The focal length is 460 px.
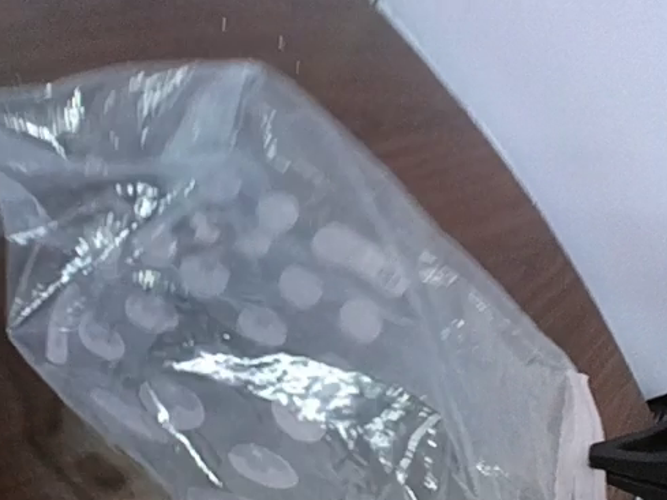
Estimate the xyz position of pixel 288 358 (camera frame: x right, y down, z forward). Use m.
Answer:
(-0.026, 0.062, 0.255)

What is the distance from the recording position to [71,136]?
25.2 centimetres

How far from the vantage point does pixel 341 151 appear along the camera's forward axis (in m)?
0.37

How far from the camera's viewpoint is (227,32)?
1.292ft

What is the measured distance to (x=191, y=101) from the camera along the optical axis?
314 millimetres

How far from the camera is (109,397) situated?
19.7 cm

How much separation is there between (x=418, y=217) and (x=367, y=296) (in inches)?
4.07

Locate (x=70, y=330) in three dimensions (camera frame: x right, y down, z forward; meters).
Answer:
(-0.133, 0.039, 0.203)

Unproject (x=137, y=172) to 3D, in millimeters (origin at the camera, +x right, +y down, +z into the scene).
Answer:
(-123, -51, 268)

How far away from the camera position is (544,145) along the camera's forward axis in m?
0.53

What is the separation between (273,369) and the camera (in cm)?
24.7

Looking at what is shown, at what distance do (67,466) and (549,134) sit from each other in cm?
57.8

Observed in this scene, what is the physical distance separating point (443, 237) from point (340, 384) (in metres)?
0.18

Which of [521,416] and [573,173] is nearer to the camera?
[521,416]

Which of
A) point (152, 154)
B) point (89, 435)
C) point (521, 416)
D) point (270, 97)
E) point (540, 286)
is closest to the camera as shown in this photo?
point (89, 435)

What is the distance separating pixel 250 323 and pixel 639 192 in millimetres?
459

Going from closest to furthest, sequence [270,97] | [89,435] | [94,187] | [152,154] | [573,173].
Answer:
[89,435]
[94,187]
[152,154]
[270,97]
[573,173]

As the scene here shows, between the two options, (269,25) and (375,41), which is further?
(375,41)

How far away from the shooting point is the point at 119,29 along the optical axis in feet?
1.09

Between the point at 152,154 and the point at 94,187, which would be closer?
the point at 94,187

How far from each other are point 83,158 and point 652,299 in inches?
23.15

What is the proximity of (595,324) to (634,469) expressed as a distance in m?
0.33

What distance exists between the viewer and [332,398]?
0.833 ft
